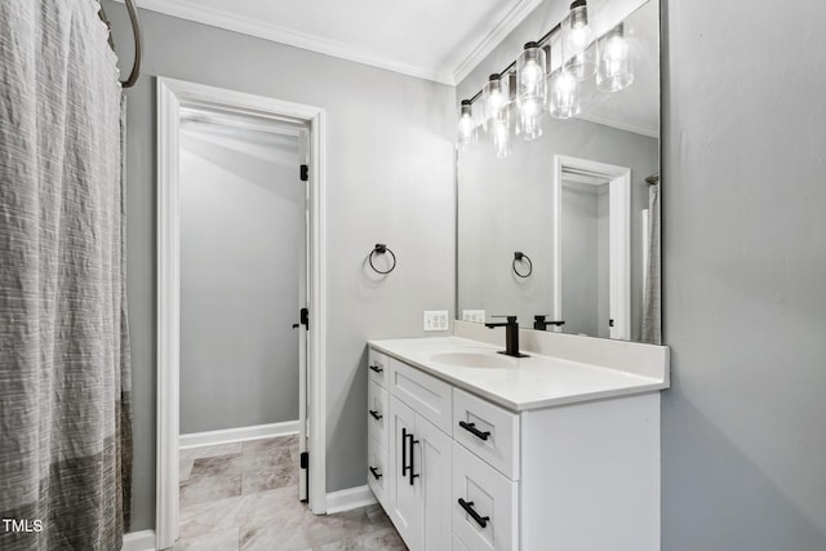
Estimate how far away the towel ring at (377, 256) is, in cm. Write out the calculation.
Edges: (381, 243), (381, 275)
Physical size: about 17.8 cm
Size in the image = 275 - 243 = 32 px
Focal length: about 370 px
Depth = focal length * physical size / size in the image = 370 * 17.8 / 32 = 205.8 cm
